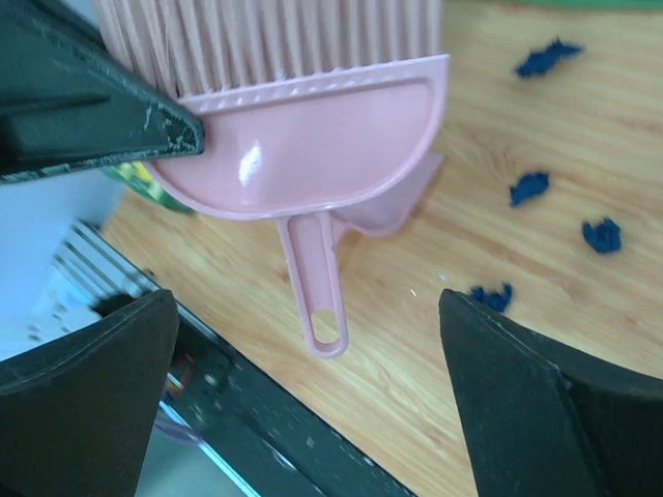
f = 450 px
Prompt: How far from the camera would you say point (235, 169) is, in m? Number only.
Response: 0.172

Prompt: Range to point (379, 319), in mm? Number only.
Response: 519

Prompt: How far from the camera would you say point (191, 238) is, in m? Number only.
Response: 0.648

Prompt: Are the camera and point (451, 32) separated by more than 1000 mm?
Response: No

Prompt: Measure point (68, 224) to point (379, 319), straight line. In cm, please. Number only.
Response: 57.0

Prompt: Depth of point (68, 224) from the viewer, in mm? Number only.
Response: 742

